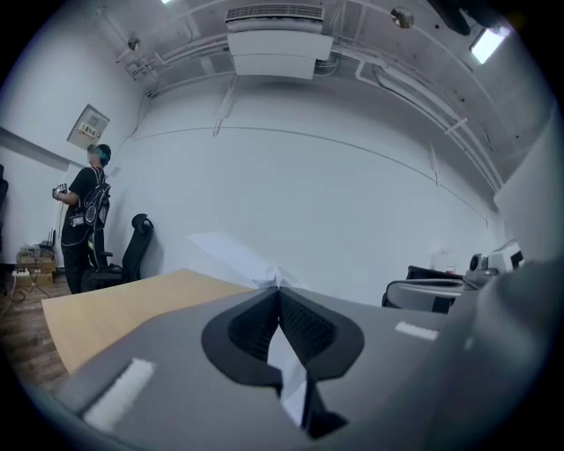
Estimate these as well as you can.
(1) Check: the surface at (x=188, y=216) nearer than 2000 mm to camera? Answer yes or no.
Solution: yes
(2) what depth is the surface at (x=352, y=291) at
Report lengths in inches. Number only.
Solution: 37.4
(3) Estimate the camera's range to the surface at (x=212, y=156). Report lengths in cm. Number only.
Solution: 111.2
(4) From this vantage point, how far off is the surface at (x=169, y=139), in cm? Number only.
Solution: 115.7
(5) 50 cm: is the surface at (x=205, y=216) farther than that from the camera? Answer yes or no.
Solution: yes
